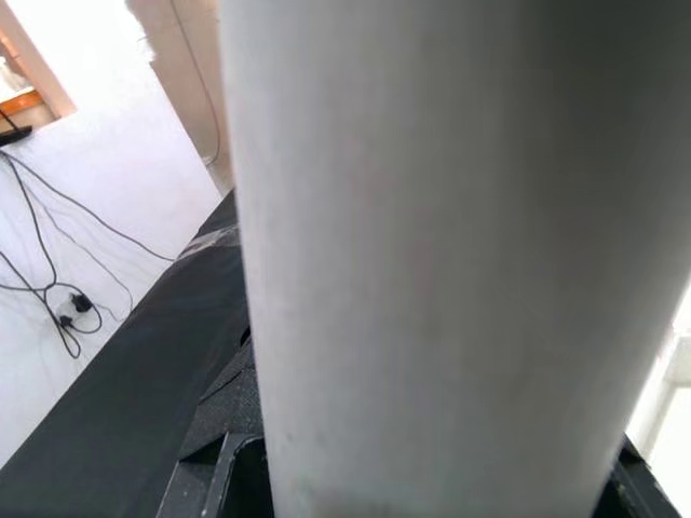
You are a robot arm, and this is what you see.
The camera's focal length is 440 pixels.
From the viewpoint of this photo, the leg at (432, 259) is 4.4 centimetres away.
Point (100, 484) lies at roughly 27.6 centimetres from the camera.
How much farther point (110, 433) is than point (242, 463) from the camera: 24.9 centimetres.
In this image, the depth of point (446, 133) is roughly 4.0 centimetres.
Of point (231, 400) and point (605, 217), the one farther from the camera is point (231, 400).
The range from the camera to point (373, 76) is 4.0 centimetres.
